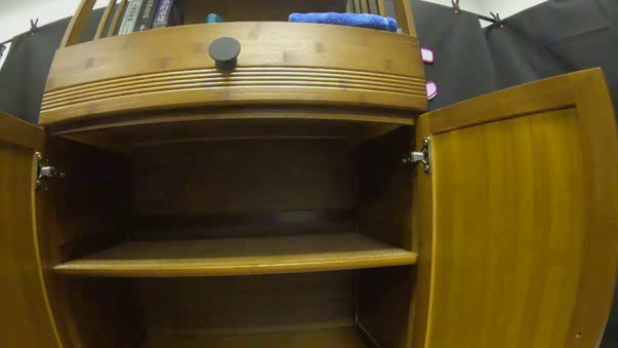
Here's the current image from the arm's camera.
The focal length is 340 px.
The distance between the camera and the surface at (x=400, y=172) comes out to 22 inches.
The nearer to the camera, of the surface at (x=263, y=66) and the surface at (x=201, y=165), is the surface at (x=263, y=66).
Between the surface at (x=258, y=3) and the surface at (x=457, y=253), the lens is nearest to the surface at (x=457, y=253).
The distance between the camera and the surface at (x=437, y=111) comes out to 17 inches.
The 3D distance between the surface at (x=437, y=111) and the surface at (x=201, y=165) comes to 23 inches.
